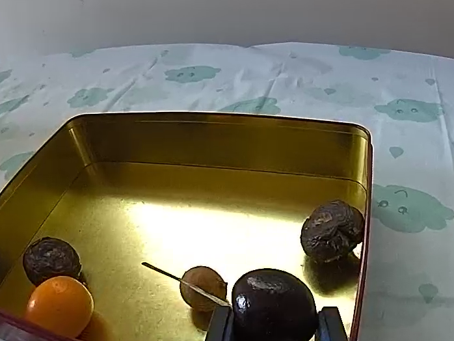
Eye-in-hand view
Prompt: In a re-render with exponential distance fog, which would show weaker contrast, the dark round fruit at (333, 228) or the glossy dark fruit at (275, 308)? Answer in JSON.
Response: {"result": "the dark round fruit"}

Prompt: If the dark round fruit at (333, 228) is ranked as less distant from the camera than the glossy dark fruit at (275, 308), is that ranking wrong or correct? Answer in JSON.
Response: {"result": "wrong"}

